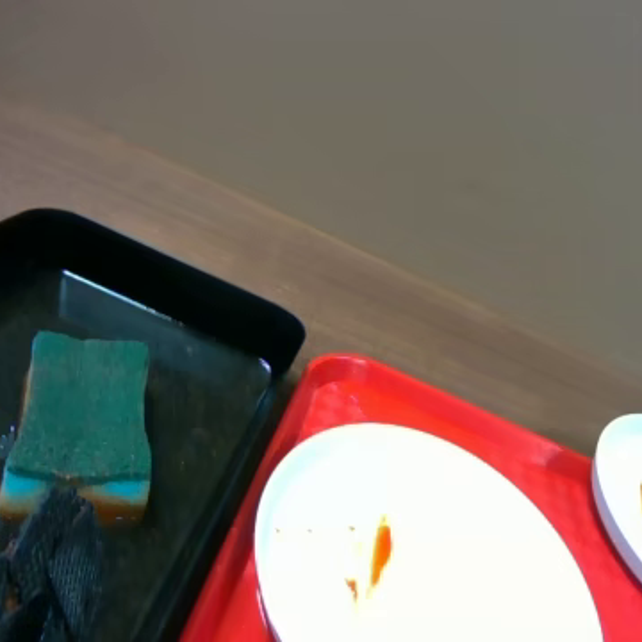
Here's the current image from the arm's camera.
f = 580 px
Horizontally, the red tray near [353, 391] is offset from the gripper to the left.
Measured from the fingertips, the sponge is 0.20 m away.
The gripper's remaining advance to be level with the red tray is 0.27 m.
